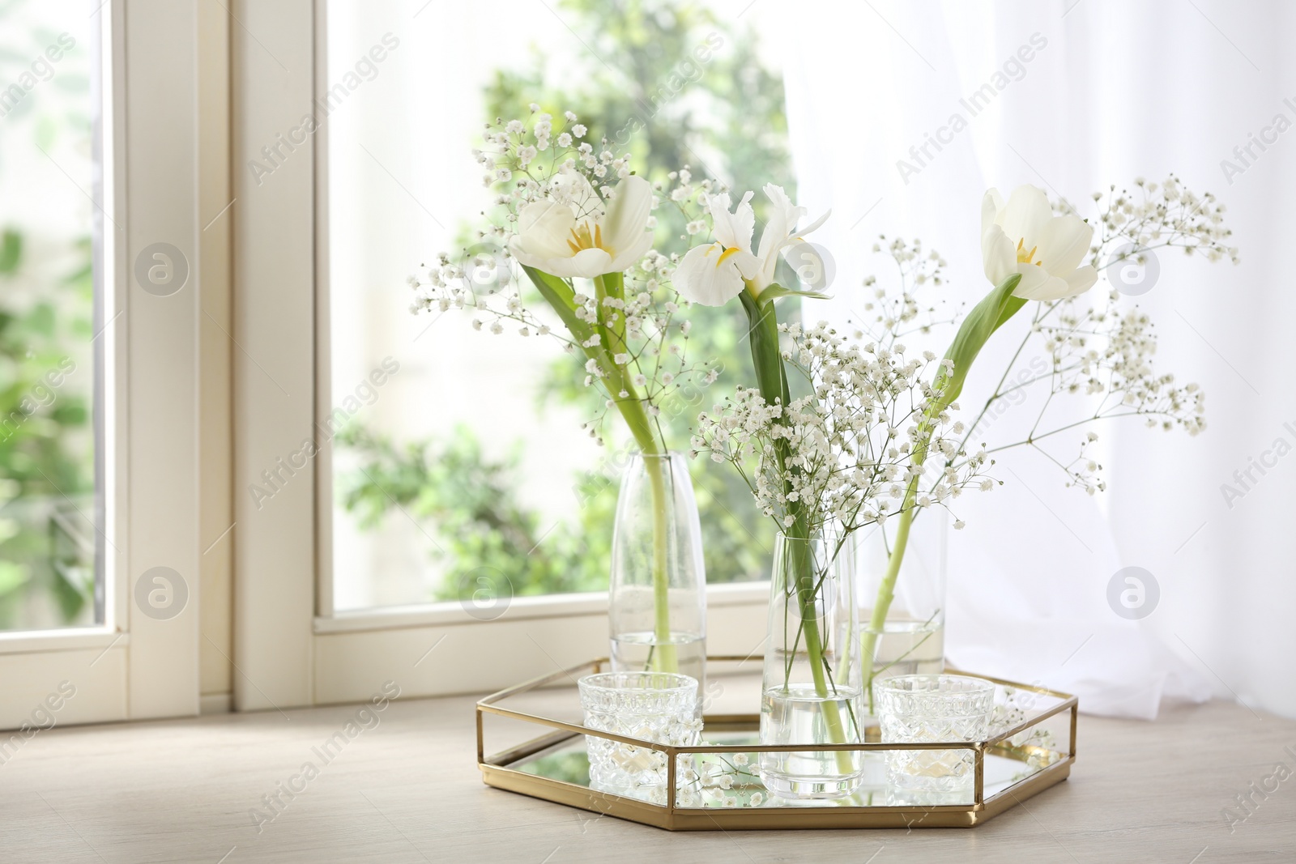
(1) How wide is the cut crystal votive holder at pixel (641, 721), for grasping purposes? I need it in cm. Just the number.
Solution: 7.8
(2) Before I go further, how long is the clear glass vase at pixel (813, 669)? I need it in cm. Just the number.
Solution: 15.4
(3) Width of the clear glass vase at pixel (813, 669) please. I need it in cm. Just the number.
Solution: 5.6
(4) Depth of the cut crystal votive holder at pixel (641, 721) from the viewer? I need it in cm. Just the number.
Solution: 111.1
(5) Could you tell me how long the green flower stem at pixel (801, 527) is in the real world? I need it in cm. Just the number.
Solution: 29.6
